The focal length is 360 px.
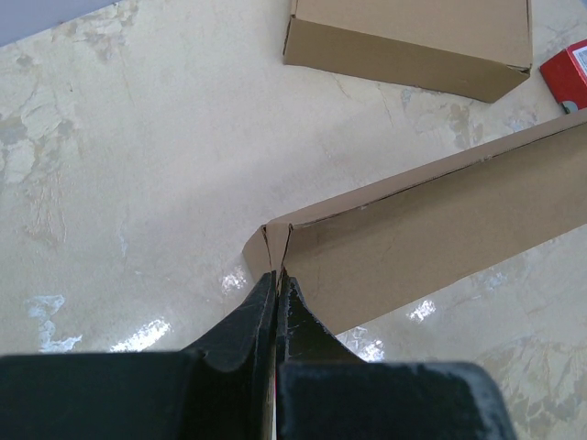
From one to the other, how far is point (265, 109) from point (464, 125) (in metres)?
0.235

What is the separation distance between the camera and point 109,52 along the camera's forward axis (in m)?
0.365

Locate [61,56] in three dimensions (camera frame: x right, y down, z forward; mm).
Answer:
(-239, -168, 356)

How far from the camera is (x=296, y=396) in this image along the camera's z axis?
31mm

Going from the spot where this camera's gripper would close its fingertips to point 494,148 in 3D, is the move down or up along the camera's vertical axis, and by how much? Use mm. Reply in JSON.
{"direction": "up", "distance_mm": 67}

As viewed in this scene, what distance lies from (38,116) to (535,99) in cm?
56.2

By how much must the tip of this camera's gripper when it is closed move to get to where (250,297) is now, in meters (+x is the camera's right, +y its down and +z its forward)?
(-0.007, -0.001, -0.034)

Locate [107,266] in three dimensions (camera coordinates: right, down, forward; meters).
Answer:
(-0.175, 0.039, 0.324)

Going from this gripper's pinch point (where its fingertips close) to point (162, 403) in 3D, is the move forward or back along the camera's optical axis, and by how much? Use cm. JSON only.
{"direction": "back", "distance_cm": 11.8}

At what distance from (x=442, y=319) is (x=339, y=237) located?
0.807ft

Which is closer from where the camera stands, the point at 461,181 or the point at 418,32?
the point at 461,181

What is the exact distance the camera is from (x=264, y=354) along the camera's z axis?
78 millimetres

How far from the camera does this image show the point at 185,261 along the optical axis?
1.102ft

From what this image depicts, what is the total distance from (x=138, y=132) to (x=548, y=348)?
48.6cm

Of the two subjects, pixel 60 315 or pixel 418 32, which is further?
pixel 418 32

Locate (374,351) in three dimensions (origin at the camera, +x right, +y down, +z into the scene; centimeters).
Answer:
(7.4, 12.6, 34.8)

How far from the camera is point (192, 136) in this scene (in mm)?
362

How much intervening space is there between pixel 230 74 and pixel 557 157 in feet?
1.014

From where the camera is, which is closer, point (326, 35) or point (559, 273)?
point (326, 35)

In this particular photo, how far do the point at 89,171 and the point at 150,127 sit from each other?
2.82 inches

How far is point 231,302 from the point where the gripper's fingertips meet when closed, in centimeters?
20.2

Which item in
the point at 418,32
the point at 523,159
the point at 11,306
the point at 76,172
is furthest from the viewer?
the point at 418,32

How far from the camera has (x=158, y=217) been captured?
340mm

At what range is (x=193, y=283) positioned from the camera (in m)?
0.333

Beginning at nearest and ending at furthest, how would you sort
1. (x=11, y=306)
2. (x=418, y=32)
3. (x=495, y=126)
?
(x=11, y=306), (x=418, y=32), (x=495, y=126)

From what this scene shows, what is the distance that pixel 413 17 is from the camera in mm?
361

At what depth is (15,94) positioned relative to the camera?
13.41 inches
